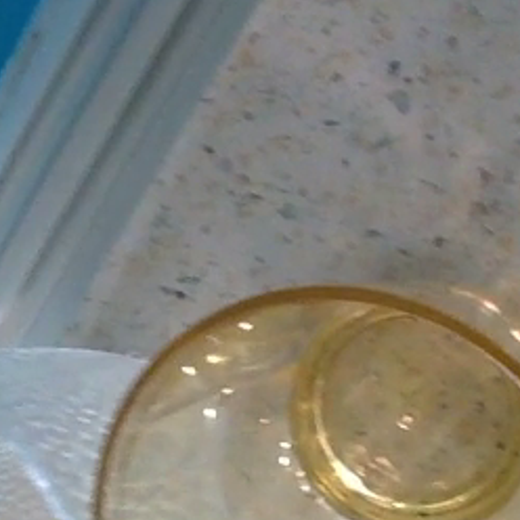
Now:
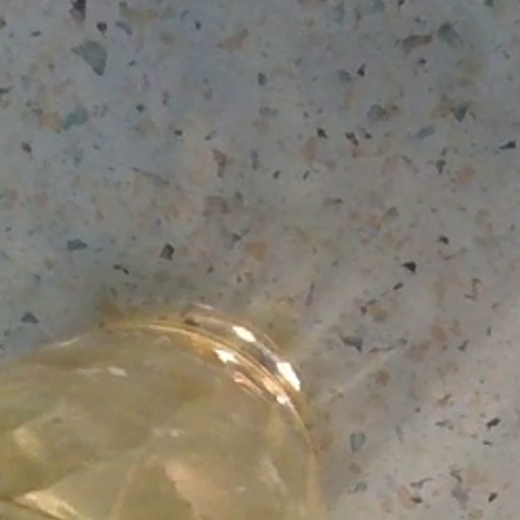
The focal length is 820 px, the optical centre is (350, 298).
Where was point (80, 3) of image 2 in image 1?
[395, 64]
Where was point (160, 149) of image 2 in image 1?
[441, 167]
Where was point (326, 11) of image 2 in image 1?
out of view
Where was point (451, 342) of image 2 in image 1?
out of view
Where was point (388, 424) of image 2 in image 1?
out of view
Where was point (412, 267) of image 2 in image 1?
out of view
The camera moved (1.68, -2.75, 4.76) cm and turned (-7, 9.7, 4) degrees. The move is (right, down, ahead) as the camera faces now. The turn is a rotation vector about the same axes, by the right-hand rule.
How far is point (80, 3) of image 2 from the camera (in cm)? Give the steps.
Match in image 1: (395, 64)
Lens distortion: small
Corrected for the turn = (395, 64) rotated by (7, -9.7, -4) degrees = (234, -49)
Parallax in x = 234 - 80 = 154 px
Pixels from centre = 234 - 350 = -116 px
Depth = (focal length · move right - pixels from centre · move ahead) / parallax = (820 · 1.68 - (-116) · 4.76) / 154 = (1377.6 - (-552.16)) / 154 = 1929.76 / 154 = 12.5 cm
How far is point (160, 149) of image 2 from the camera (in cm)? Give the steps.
Match in image 1: (441, 167)
Lens distortion: small
Corrected for the turn = (441, 167) rotated by (7, -9.7, -4) degrees = (289, 61)
Parallax in x = 289 - 160 = 129 px
Pixels from centre = 289 - 350 = -61 px
Depth = (focal length · move right - pixels from centre · move ahead) / parallax = (820 · 1.68 - (-61) · 4.76) / 129 = (1377.6 - (-290.36)) / 129 = 1667.96 / 129 = 12.9 cm
